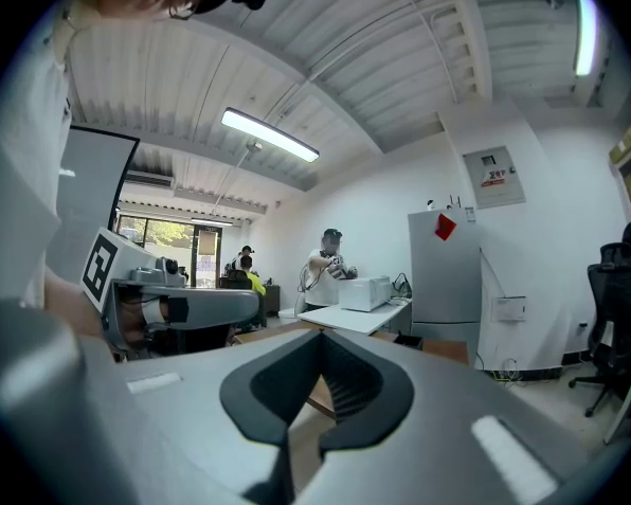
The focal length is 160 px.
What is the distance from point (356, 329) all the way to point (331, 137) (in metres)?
2.352

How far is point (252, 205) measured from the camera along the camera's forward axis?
14.084 feet

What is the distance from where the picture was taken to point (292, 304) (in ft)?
10.701

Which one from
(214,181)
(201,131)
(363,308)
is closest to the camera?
(363,308)

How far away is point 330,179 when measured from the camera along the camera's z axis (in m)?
2.733

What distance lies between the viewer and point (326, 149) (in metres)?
2.226

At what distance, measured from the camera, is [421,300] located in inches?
40.04

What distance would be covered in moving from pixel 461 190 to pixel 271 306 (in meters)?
3.941

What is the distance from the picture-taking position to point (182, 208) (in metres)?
4.151

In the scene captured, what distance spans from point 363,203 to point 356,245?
615mm

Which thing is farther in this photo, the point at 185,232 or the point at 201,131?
the point at 185,232

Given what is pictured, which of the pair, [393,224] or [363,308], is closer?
[363,308]

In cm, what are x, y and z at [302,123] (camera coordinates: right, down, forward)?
(-18.9, -166.0, 171.9)

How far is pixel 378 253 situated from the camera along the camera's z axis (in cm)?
199.5

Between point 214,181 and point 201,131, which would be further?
point 214,181

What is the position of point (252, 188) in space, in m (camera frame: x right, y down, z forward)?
(-1.470, -1.461, 3.442)

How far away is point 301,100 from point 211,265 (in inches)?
214.23

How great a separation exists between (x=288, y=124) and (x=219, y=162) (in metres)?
1.237

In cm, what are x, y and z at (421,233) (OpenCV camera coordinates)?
(79.6, -14.0, 105.2)

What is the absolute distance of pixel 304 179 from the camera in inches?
121.66

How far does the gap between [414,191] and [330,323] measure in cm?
176.6

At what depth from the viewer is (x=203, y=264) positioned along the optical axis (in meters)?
4.877

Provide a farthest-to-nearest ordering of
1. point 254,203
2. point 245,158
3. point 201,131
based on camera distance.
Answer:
point 254,203, point 245,158, point 201,131
